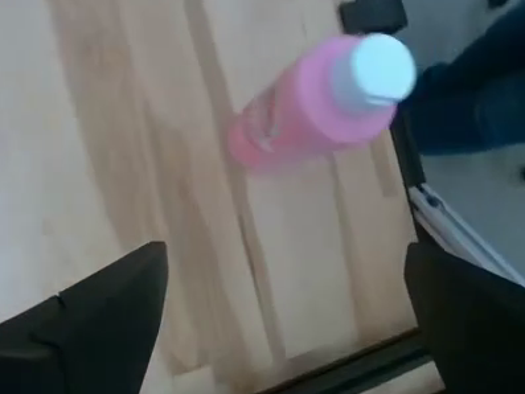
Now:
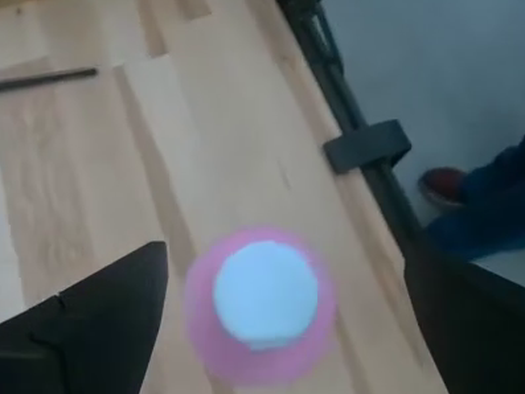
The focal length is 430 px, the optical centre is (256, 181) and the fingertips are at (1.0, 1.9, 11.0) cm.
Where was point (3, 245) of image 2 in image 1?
[46, 39]
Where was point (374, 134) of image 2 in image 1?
[382, 4]
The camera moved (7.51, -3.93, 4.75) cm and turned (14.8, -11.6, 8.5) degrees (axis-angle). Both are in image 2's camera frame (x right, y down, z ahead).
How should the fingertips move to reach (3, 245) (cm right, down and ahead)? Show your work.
In image 1: (46, 39)
Lens distortion: small
Corrected for the turn = (46, 39) rotated by (-14.8, 11.6, -8.5) degrees = (143, 183)
Shift in x = 143 − 3 = 140 px
Pixels from centre = 143 − 256 = -113 px
Depth = (focal length × move right − pixels from centre × move ahead) ÷ shift = (430 × 7.51 − (-113) × 4.75) ÷ 140 = (3229.3 − (-536.75)) ÷ 140 = 3766.05 ÷ 140 = 26.9 cm
Right of the camera ≈ -16.0 cm
Down from the camera ≈ 4.0 cm
From the fingertips = (right, down, depth) − fingertips = (-16.0, 4.0, 26.9) − (1.0, 1.9, 11.0) = (-17.0, 2.1, 15.9) cm
If I closed now, would that point be between the fingertips? no
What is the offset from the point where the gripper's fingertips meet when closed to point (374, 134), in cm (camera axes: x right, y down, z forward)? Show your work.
In image 1: (382, 4)
Lens distortion: small
Corrected for the turn = (382, 4) rotated by (-14.8, 11.6, -8.5) degrees = (449, 93)
Shift in x = 449 − 374 = 75 px
Pixels from centre = 449 − 256 = 193 px
Depth = (focal length × move right − pixels from centre × move ahead) ÷ shift = (430 × 7.51 − 193 × 4.75) ÷ 75 = (3229.3 − 916.75) ÷ 75 = 2312.55 ÷ 75 = 30.8 cm
Right of the camera = (x − centre x) × depth ÷ focal length = (374 − 256) × 30.8 ÷ 430 = 8.5 cm
Down from the camera = (y − centre y) × depth ÷ focal length = (134 − 181) × 30.8 ÷ 430 = -3.4 cm
From the fingertips = (right, down, depth) − fingertips = (8.5, -3.4, 30.8) − (1.0, 1.9, 11.0) = (7.5, -5.3, 19.8) cm
If I closed now, would that point be between the fingertips? no
